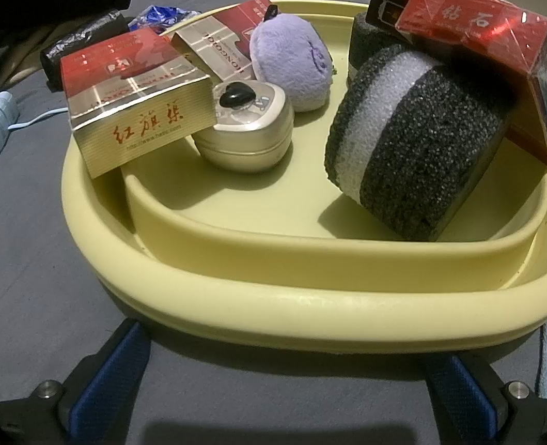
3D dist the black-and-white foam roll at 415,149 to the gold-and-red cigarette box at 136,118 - 0.096 meters
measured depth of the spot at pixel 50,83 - 0.226 meters
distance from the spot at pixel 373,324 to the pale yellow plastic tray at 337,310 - 0.010 meters
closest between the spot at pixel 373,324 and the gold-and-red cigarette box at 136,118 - The spot at pixel 373,324
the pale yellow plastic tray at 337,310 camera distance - 0.076 meters
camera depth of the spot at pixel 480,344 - 0.074 meters
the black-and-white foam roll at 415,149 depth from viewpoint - 0.086 meters
